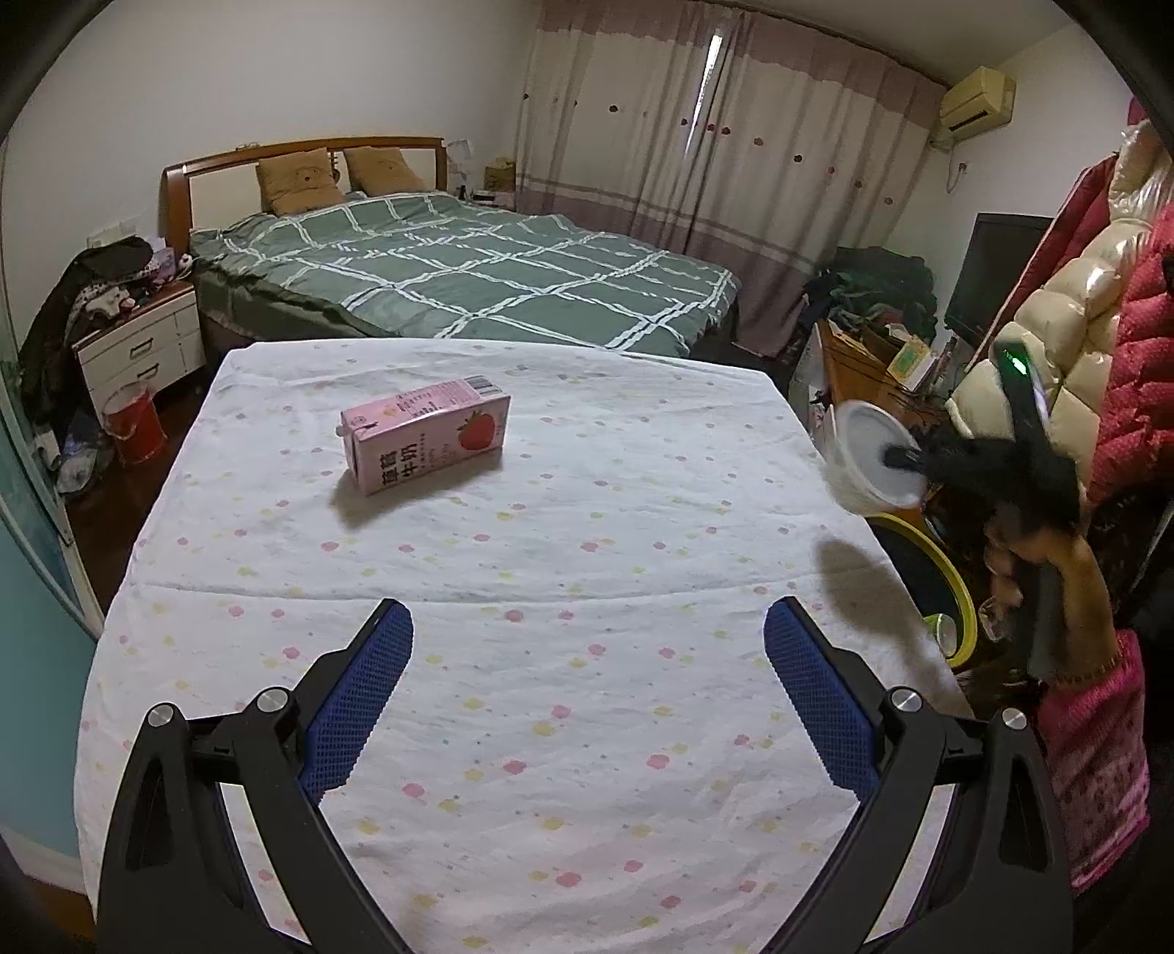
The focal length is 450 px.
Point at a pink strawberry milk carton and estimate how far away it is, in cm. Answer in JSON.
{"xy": [427, 435], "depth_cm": 29.2}
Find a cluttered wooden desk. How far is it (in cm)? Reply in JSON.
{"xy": [874, 366], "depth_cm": 150.8}
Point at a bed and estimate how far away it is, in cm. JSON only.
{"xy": [469, 272], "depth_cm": 126.4}
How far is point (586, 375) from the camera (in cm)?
45.1
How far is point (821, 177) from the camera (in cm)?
207.7
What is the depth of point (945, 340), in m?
1.486
